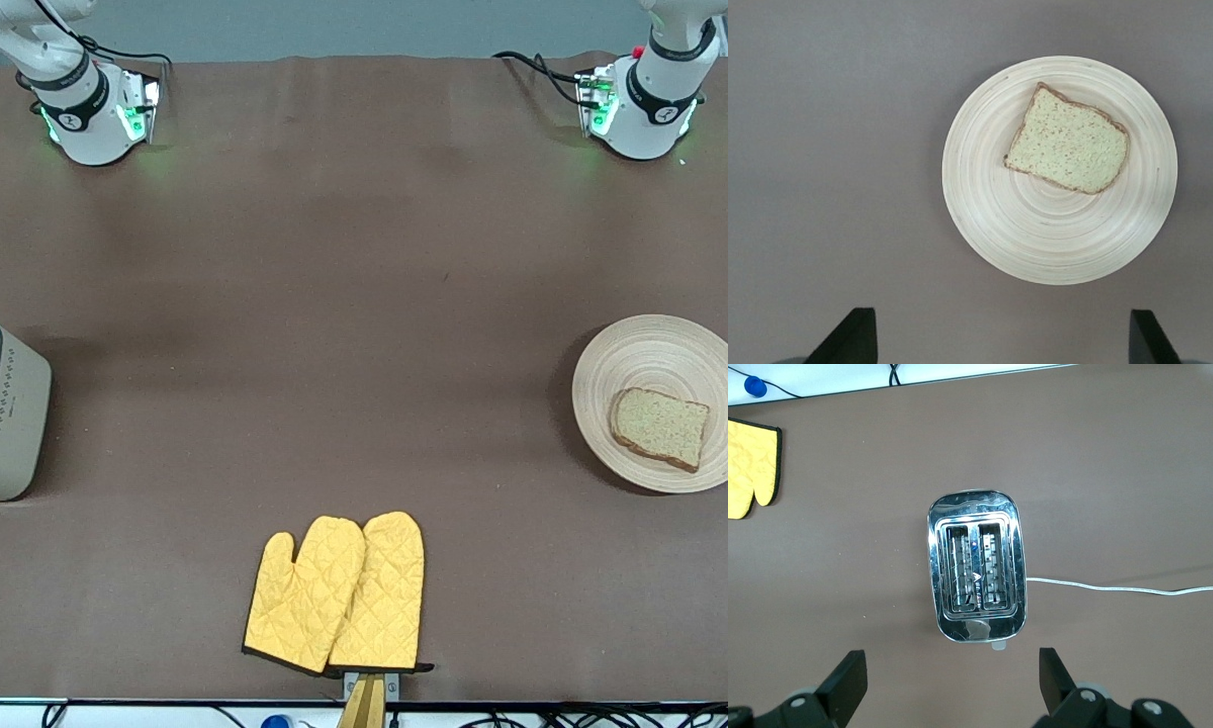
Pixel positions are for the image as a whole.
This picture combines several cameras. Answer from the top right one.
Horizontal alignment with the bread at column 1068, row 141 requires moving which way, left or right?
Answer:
right
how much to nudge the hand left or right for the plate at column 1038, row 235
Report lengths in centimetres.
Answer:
right by 2.1 cm
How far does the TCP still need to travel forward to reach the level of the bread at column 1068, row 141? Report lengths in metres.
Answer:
around 0.395 m
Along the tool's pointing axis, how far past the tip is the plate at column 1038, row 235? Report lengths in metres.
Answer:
around 0.425 m
